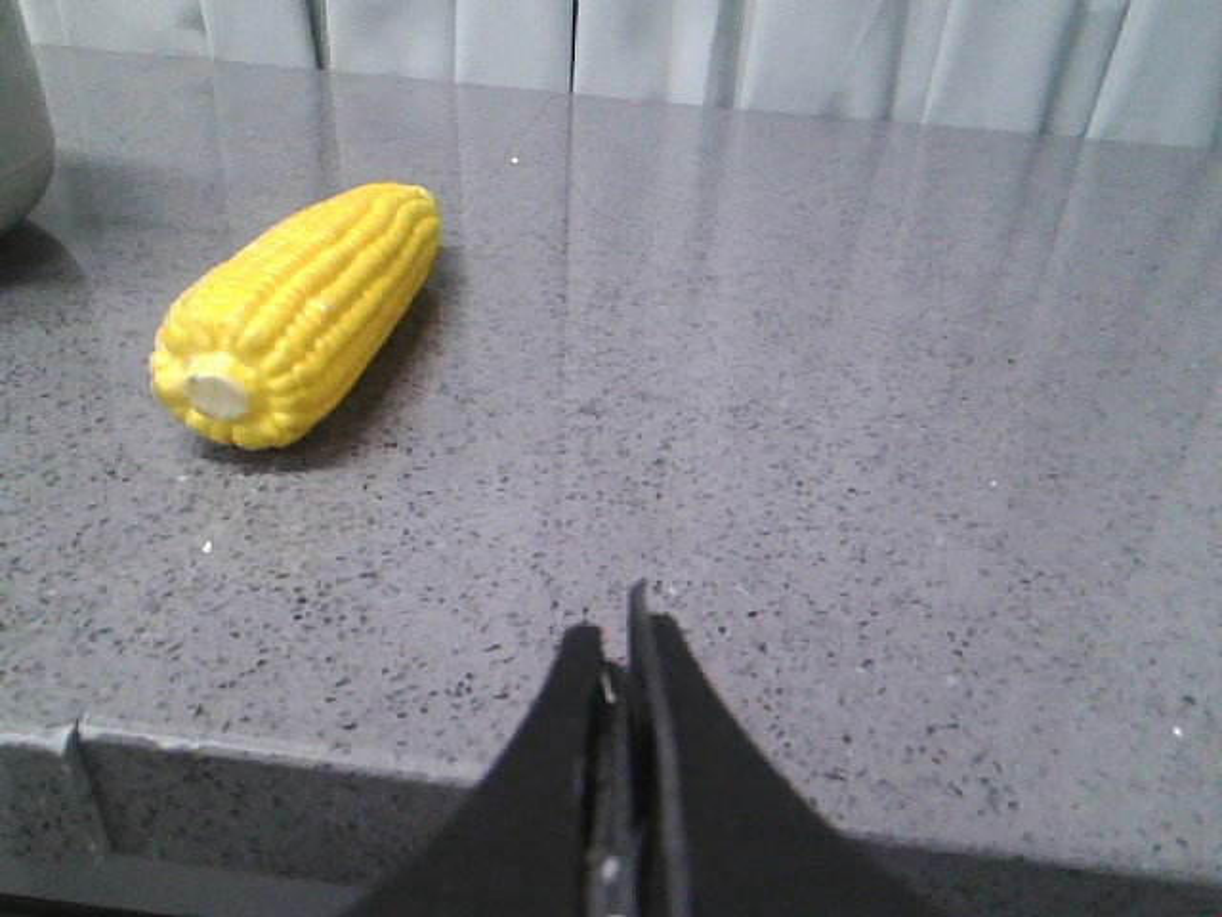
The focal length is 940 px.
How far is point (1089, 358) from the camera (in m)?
0.37
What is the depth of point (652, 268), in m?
0.42
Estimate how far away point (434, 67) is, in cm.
73.3
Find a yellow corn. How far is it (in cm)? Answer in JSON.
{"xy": [270, 339], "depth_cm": 25.5}
